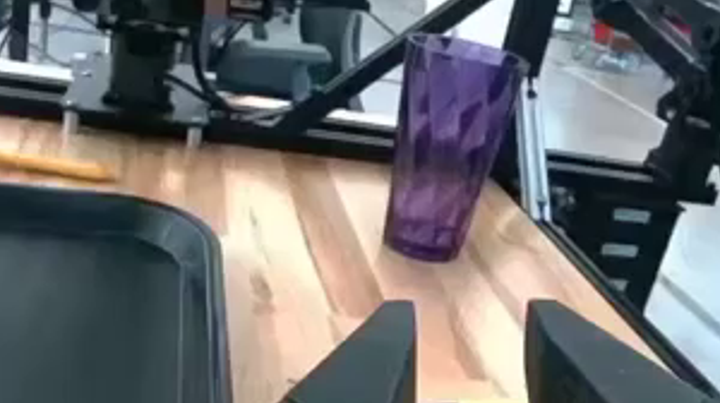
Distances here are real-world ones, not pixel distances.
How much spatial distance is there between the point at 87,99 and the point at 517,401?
0.49 m

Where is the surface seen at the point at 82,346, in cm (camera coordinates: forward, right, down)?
(40.7, -14.1, 7.5)

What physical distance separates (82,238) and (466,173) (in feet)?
0.88

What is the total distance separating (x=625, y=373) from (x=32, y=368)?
360mm

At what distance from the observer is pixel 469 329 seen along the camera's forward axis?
0.50m

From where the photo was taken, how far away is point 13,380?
373 mm

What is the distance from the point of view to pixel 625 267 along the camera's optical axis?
83.1 centimetres

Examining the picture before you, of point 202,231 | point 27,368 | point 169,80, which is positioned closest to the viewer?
point 27,368

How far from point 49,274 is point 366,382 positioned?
431 millimetres

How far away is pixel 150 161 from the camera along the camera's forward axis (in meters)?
0.67

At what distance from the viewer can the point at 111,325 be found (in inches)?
16.97

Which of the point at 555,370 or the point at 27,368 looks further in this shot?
the point at 27,368

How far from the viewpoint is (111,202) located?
0.53 metres

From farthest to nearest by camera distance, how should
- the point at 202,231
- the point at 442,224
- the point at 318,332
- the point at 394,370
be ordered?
the point at 442,224
the point at 202,231
the point at 318,332
the point at 394,370

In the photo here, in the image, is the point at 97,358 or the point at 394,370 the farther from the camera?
the point at 97,358

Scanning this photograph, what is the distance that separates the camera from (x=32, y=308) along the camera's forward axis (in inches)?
17.02

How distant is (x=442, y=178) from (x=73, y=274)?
0.841ft

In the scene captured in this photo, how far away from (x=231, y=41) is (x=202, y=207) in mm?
1336

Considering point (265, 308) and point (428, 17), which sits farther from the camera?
point (428, 17)

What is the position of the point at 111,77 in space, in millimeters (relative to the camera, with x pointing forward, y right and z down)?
(727, -226, -113)

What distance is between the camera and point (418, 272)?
56.8 cm

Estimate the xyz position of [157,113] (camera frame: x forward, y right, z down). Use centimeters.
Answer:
(72.7, -18.5, -8.0)

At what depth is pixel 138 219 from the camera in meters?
0.53
